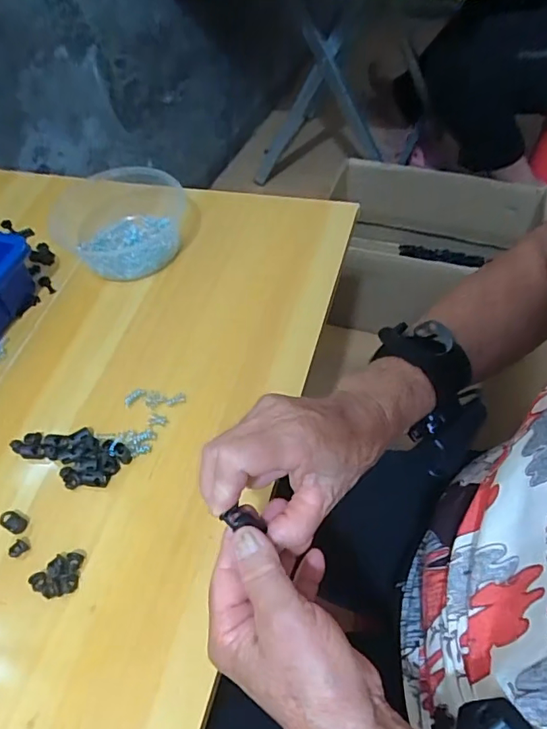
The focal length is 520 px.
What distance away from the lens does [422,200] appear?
1.217 m

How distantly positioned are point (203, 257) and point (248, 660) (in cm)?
46.5

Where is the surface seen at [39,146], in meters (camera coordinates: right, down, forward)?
(-0.429, -0.386, 1.024)

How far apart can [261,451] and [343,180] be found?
103.3 cm

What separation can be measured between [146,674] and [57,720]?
63 mm

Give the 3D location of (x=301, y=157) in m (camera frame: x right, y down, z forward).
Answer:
(0.084, -0.588, 1.621)

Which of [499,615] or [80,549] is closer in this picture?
[499,615]

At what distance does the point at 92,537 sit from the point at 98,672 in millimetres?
103

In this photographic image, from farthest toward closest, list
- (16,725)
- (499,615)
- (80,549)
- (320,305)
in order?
(320,305)
(80,549)
(16,725)
(499,615)

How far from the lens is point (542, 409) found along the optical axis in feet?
0.840

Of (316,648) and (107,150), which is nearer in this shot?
(316,648)

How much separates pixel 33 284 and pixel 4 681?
1.345 ft

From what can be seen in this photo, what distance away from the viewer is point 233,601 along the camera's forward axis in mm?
262

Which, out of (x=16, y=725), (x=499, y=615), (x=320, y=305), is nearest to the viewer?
(x=499, y=615)

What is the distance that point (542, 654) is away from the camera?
20.9cm

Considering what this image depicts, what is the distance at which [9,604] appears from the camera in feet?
1.226

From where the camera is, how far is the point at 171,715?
318 mm

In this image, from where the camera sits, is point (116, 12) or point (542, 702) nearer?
point (542, 702)

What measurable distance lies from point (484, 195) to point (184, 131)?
76.5 cm

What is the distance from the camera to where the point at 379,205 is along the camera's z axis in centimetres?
124.1

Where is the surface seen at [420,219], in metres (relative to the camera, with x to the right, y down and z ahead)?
(0.339, -0.319, 1.247)

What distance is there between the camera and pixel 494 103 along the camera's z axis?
1153mm

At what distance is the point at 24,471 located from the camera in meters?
0.445
